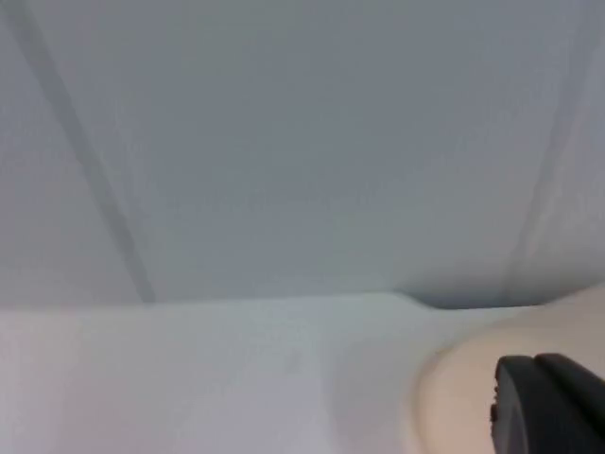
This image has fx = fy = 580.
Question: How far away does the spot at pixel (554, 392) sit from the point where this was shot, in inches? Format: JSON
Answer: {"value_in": 3.9}

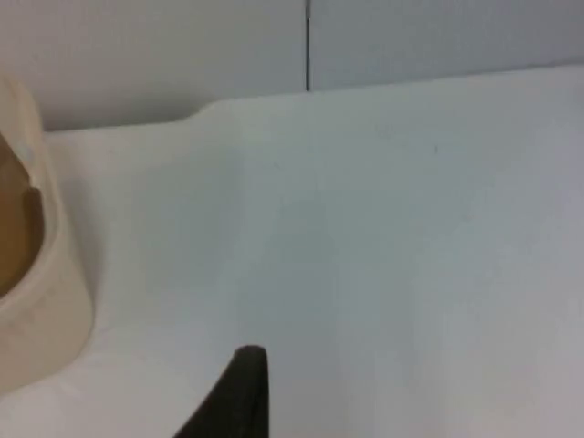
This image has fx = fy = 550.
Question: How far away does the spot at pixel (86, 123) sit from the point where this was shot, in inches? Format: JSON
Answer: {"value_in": 26.5}

